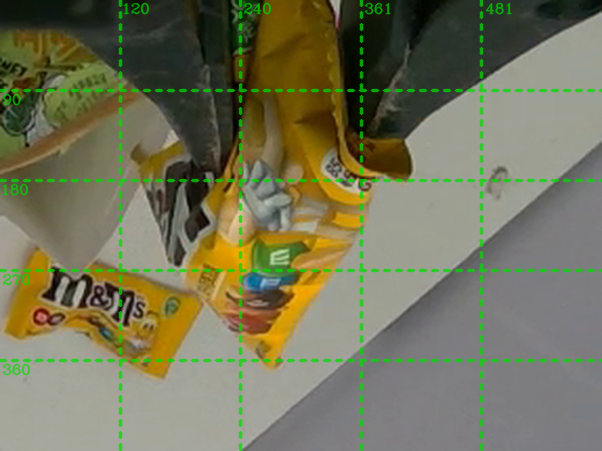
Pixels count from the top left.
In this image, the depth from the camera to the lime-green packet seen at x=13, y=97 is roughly 13 inches.
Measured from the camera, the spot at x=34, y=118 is 12 inches away.
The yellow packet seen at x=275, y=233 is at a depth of 6 inches.
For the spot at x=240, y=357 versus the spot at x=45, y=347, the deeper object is the spot at x=240, y=357.
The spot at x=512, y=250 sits 30 inches from the camera.
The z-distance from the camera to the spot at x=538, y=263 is 29 inches.
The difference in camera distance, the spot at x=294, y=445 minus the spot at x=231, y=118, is 23 inches.
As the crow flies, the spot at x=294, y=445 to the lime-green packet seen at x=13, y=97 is 19 inches.
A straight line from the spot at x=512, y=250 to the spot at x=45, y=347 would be 16 inches long.
